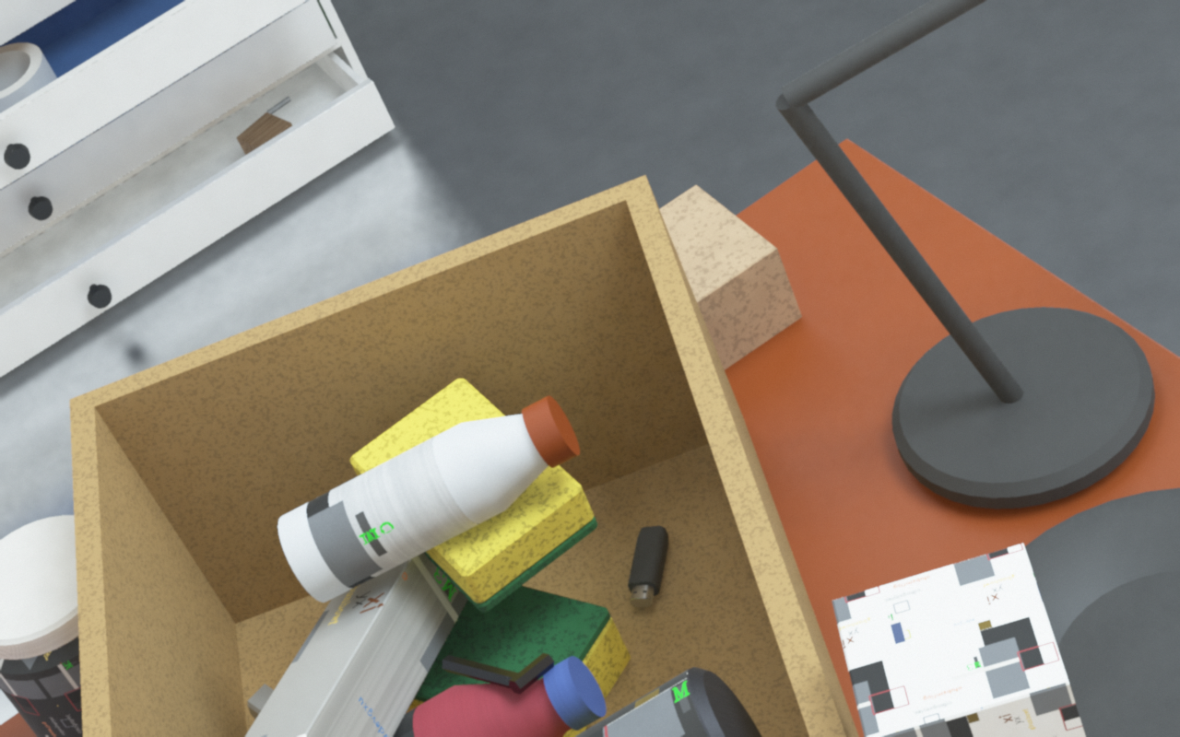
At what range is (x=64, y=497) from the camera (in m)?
2.611

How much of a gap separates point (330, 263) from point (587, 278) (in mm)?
1581

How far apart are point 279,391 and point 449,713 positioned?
207mm

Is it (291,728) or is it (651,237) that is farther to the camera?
(651,237)

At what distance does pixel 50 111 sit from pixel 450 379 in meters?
1.452

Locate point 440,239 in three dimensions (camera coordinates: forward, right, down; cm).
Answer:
(271.9, -16.4, -14.1)

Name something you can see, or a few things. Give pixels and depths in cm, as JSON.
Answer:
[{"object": "bottle", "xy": [422, 497], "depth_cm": 110.1}, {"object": "plug", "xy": [648, 566], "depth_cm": 121.8}]

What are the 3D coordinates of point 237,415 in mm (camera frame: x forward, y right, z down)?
(1212, -173, 23)

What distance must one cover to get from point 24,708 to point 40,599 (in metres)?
0.062

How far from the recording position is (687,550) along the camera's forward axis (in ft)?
4.046

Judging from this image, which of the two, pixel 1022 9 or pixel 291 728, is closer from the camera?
pixel 291 728

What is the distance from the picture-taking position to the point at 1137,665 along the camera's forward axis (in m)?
1.094

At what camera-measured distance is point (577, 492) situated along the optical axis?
1127 millimetres

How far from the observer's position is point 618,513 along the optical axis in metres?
1.267

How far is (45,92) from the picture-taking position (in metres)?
2.550

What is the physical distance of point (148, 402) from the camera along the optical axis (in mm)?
1197

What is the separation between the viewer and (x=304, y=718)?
105.5 cm
